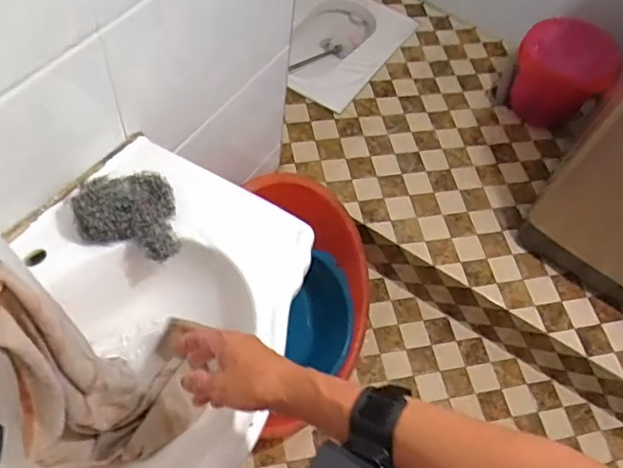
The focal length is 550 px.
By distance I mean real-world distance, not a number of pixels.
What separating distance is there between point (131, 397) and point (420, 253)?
34.57 inches

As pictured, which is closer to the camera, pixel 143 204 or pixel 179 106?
pixel 143 204

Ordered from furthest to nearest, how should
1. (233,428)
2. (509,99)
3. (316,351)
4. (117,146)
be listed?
(509,99) > (316,351) > (117,146) > (233,428)

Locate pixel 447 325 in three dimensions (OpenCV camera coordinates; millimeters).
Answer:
(367, 248, 1478)

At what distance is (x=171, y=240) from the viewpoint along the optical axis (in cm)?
71.5

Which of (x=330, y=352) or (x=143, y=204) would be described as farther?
(x=330, y=352)

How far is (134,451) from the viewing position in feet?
2.119

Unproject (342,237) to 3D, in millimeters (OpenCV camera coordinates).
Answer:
(75, 8, 1342)

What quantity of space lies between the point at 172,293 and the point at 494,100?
4.292 feet

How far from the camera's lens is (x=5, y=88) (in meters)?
0.589

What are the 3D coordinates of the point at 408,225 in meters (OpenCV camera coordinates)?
(0.249, -0.023, 1.410)

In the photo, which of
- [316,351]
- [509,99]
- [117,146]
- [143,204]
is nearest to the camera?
[143,204]

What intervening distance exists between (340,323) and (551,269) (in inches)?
21.43

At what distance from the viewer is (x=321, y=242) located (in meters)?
1.349

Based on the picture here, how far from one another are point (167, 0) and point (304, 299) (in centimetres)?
82.2

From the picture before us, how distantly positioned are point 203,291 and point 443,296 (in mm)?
857

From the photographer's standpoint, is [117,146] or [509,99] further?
[509,99]

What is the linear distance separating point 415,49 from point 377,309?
87.1 cm

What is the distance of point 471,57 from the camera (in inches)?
70.96

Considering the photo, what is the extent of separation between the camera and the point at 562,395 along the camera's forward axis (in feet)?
4.599

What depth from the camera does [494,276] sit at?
53.77 inches

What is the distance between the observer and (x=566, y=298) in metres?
1.357

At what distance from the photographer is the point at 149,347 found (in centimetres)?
74.8
